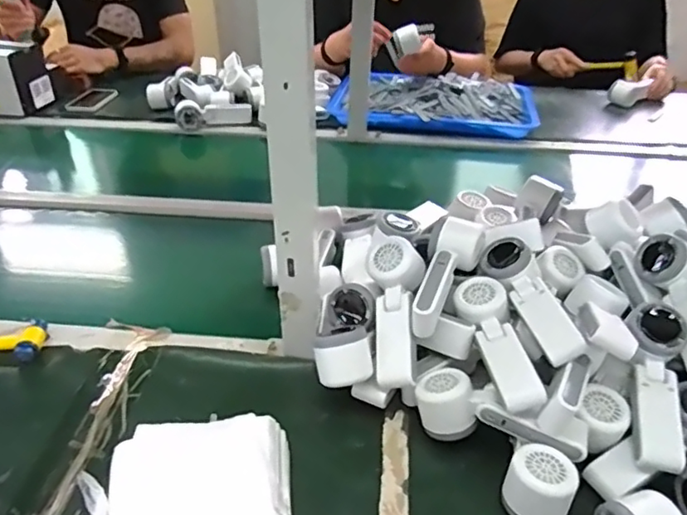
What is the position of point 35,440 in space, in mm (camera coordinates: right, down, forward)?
(-322, 191, 587)

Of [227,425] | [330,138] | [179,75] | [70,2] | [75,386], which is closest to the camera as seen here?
[227,425]

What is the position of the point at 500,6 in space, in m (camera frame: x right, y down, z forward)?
(0.722, -1.155, 2.586)

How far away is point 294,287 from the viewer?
617 mm

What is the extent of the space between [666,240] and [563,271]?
4.53 inches

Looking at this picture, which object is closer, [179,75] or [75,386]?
[75,386]

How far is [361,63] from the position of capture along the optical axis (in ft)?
3.903

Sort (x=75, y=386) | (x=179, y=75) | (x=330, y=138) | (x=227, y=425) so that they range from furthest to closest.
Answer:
(x=179, y=75)
(x=330, y=138)
(x=75, y=386)
(x=227, y=425)

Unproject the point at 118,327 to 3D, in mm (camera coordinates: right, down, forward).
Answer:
(-293, 92, 731)

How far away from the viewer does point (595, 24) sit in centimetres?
166.6

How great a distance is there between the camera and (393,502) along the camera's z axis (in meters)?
0.531

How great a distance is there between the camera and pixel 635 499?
0.497 m

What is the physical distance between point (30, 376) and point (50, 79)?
1002mm

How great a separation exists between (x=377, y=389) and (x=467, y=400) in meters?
0.093

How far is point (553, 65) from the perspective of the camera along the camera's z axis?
5.261ft

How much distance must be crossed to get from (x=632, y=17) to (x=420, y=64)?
2.409 ft

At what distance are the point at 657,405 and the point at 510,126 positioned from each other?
0.819 metres

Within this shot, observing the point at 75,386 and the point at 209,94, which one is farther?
the point at 209,94

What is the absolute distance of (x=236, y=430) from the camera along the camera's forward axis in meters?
0.544

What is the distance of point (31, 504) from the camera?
52.7 cm

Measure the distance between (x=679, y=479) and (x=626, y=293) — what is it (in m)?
0.212

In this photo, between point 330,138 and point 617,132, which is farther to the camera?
point 617,132

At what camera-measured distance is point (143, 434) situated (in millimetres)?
542
